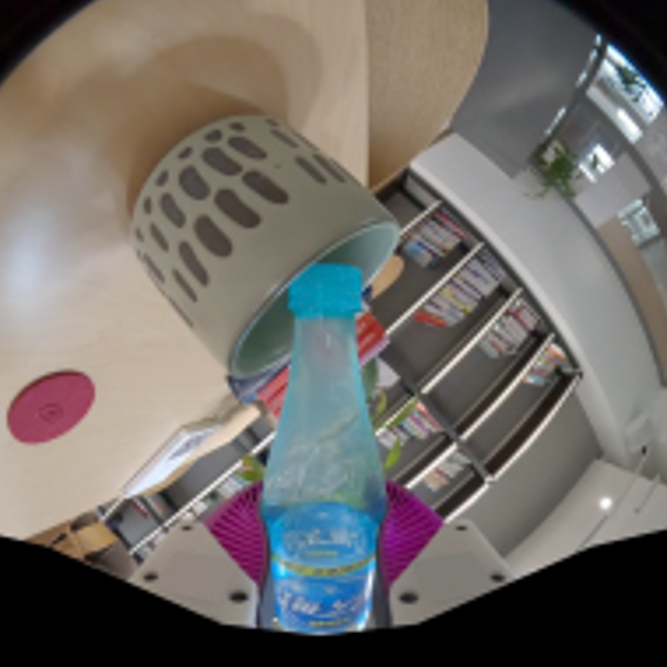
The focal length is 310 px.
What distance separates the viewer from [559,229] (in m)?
1.719

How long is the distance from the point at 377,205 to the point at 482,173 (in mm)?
2323

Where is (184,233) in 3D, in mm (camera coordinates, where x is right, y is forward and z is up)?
(-49, 90, 34)

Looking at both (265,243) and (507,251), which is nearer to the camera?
(265,243)

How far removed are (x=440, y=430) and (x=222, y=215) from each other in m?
1.998

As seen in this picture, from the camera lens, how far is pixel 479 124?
157.4 centimetres

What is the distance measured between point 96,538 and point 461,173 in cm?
328.5

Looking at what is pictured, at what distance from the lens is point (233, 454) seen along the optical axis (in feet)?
7.034

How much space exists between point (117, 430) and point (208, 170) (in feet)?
1.065

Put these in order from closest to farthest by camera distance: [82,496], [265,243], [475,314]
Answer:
[265,243]
[82,496]
[475,314]

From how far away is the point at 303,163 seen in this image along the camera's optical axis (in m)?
0.096

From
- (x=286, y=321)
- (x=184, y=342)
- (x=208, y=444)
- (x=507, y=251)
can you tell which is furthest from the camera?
(x=507, y=251)

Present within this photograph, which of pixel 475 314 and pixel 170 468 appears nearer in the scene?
pixel 170 468

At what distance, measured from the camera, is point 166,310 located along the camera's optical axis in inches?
8.10

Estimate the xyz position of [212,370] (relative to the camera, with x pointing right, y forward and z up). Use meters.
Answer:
(-0.159, 0.380, -0.047)

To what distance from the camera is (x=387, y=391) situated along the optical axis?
2.058 meters

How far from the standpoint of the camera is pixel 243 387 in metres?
0.432

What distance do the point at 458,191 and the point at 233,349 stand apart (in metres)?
2.172

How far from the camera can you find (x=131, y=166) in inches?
3.80

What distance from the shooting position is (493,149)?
66.12 inches

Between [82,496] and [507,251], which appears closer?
[82,496]

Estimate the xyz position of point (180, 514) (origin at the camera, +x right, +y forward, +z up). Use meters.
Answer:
(-1.153, 1.812, -1.352)

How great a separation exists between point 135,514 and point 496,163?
4.429 metres
